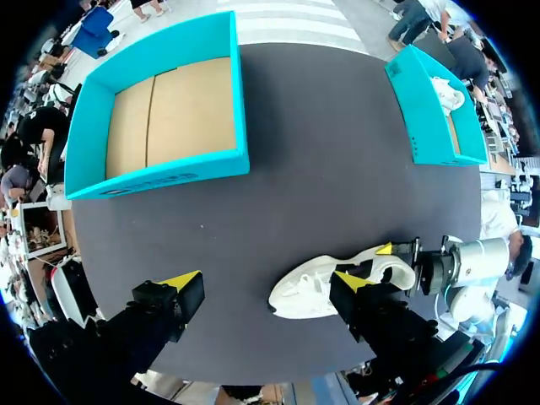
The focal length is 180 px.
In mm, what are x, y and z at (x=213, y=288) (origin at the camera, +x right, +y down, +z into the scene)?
(-115, 171, 332)

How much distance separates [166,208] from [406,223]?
21.55 inches

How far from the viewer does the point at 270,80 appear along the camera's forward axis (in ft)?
1.012

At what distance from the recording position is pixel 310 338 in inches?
13.85

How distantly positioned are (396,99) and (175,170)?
53.8cm

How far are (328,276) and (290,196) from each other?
0.527 ft

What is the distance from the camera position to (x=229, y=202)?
32.2 cm

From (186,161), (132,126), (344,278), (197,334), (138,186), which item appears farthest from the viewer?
(197,334)

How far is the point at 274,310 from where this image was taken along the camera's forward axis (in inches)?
11.28

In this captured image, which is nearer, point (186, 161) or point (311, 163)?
point (186, 161)

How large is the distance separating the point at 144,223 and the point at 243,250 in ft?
0.735

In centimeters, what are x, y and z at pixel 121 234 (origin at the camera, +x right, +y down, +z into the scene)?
(-35.1, 6.7, 31.5)

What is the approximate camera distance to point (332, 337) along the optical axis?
35.5cm

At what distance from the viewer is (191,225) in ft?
1.056

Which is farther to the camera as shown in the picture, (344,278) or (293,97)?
(293,97)

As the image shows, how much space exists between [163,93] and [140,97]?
72mm

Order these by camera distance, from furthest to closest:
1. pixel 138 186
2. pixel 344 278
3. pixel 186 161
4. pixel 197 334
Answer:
pixel 197 334, pixel 138 186, pixel 186 161, pixel 344 278

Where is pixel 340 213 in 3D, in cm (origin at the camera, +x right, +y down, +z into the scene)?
(14.3, 1.2, 33.4)

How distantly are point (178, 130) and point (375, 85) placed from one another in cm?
48.2

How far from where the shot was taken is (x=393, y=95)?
1.054 feet

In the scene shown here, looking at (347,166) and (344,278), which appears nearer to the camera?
(344,278)

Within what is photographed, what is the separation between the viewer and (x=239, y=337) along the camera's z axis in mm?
343

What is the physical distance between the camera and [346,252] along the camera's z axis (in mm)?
340
